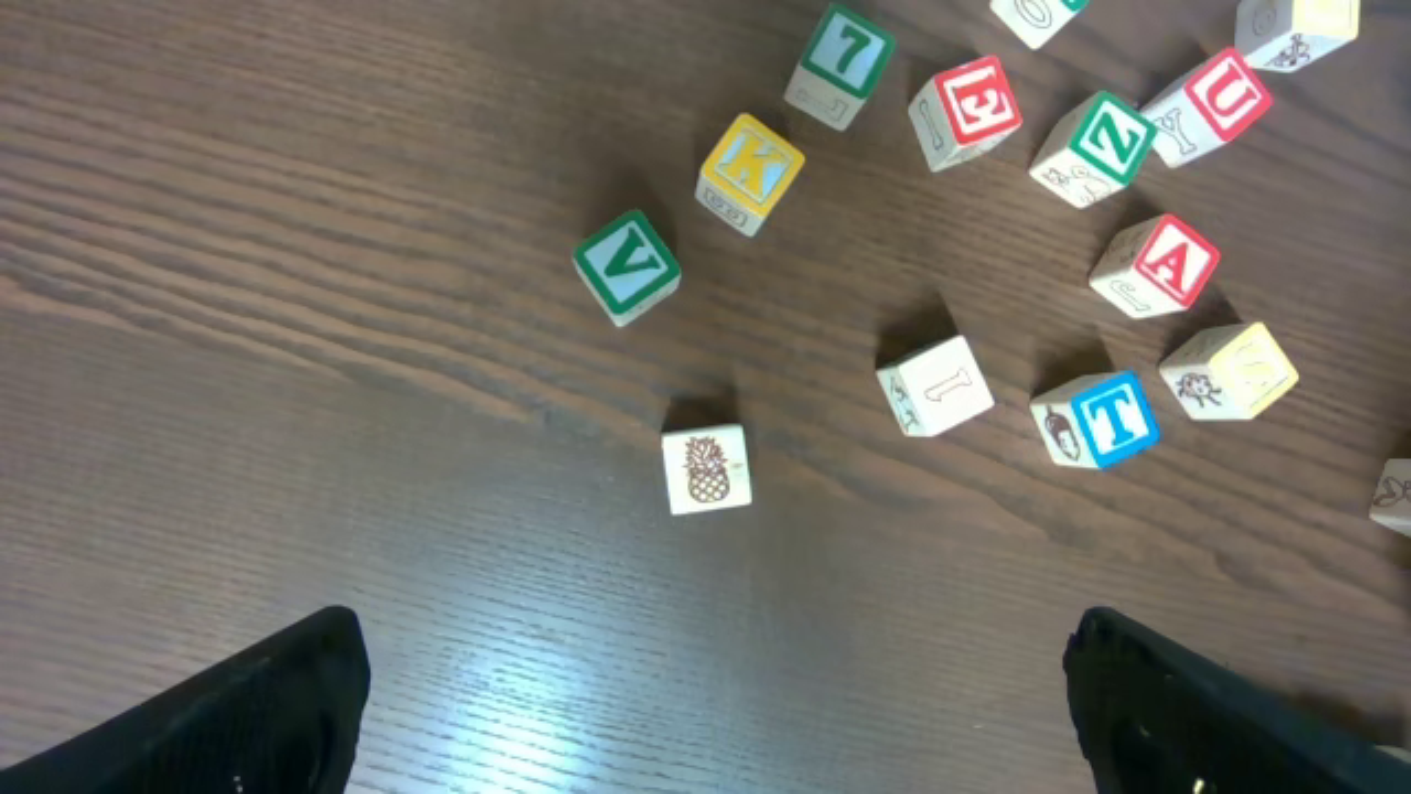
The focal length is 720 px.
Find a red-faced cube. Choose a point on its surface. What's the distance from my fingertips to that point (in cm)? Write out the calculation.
Where the fingertips would meet: pixel (703, 651), depth ≈ 9.5 cm
Red-faced cube: pixel (966, 117), depth ≈ 27.9 cm
Forward = object depth - fingertip depth = 27.9 - 9.5 = 18.4 cm
Right of the fingertips ≈ 10.1 cm
Down from the fingertips ≈ -14.3 cm
Distance = √(forward² + right² + down²) = √(18.4² + 10.1² + (-14.3)²) = 25.4 cm
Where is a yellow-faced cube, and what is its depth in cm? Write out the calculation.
Location: (752, 166)
Edge pixels: (717, 216), (775, 135)
Size in pixels = √((775 - 717)² + (216 - 135)²) = 100 px
Real size ≈ 3.8 cm
Distance from the camera = focal length × real size / size in pixels = 720 × 3.8 / 100 = 27.4 cm
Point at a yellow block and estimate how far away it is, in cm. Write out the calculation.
Location: (1251, 367)
Edge pixels: (1231, 339), (1277, 399)
Size in pixels = √((1277 - 1231)² + (399 - 339)²) = 76 px
Real size ≈ 3.1 cm
Distance from the camera = focal length × real size / size in pixels = 720 × 3.1 / 76 = 29.4 cm
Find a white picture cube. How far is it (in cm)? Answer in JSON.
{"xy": [1290, 31], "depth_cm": 29.8}
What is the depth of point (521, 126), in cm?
29.2
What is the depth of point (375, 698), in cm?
27.8
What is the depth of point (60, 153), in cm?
27.4
